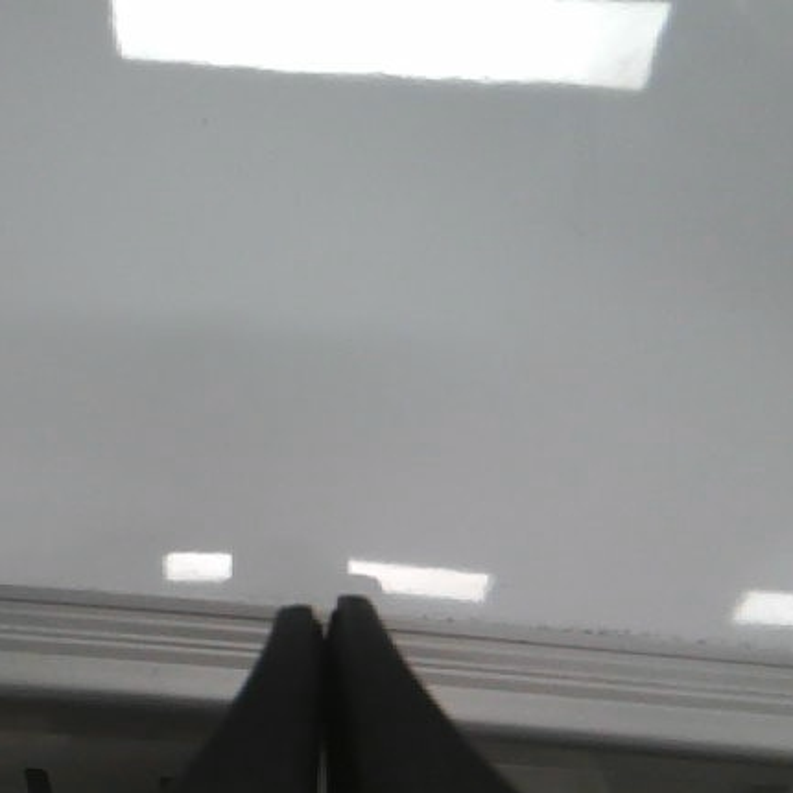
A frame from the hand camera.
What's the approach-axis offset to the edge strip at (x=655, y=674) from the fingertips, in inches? The approach-axis offset between the TCP and the edge strip at (x=655, y=674) is 1.6 in.
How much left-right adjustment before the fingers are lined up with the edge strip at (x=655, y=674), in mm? In the left-right direction, the edge strip at (x=655, y=674) is displaced from the claw by 60 mm right.
